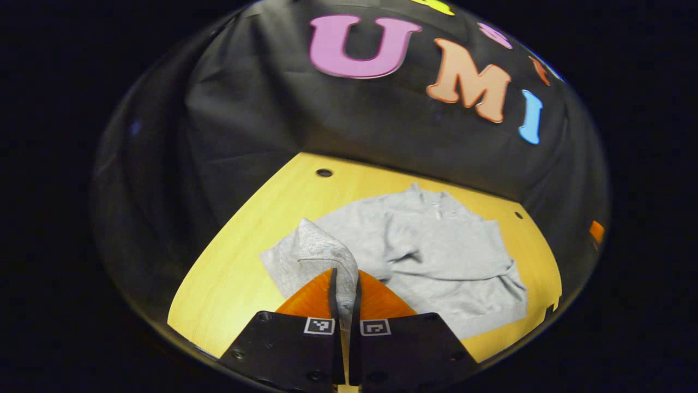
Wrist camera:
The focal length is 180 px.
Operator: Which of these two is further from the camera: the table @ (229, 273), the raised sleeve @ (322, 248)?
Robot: Checking the table @ (229, 273) against the raised sleeve @ (322, 248), the farther from the camera turns out to be the table.
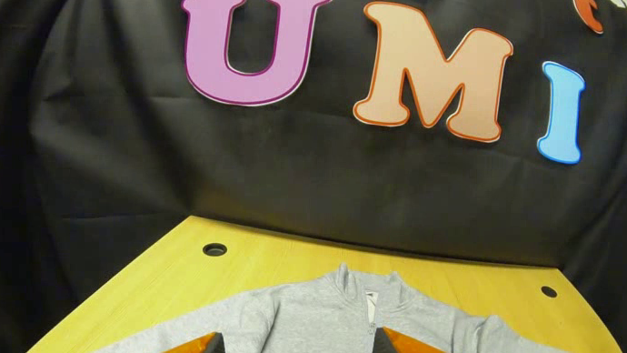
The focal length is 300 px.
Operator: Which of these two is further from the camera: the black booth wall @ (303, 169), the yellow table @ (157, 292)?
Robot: Checking the black booth wall @ (303, 169) against the yellow table @ (157, 292), the farther from the camera turns out to be the black booth wall.
